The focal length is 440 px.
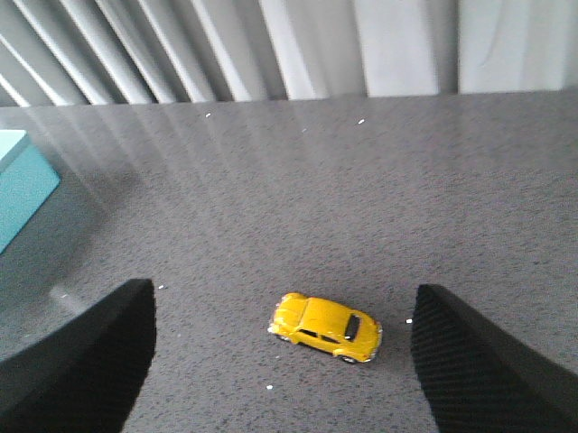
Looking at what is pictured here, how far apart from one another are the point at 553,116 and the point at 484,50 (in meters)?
0.122

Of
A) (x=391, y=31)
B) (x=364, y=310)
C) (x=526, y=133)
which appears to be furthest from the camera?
(x=391, y=31)

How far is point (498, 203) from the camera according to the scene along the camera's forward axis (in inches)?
19.90

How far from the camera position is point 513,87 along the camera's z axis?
2.043 ft

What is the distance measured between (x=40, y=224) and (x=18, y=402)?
706 mm

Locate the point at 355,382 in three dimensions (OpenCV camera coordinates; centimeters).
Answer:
(6.4, 16.3, 41.5)

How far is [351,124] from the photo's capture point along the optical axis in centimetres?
66.6

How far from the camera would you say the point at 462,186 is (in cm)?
53.5

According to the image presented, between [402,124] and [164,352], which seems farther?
[402,124]

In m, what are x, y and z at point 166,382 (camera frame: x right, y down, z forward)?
(-0.123, 0.183, 0.462)

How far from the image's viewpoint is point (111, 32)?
786 mm

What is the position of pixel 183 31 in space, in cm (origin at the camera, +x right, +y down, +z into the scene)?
(-16.6, -28.4, 72.7)

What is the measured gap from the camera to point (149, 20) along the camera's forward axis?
0.734 metres

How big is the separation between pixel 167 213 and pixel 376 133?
0.317 metres

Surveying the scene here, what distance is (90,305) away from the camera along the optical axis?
55.7 centimetres

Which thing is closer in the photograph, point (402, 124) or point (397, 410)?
point (397, 410)

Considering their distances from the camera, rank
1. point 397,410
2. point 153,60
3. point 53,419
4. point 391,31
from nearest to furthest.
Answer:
point 53,419 → point 397,410 → point 391,31 → point 153,60

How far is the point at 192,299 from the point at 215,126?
12.78 inches

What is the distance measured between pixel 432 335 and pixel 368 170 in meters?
0.499

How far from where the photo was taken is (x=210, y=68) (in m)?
0.771

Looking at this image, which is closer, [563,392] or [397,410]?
[563,392]

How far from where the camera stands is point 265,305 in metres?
0.492

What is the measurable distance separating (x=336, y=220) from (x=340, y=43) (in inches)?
11.25
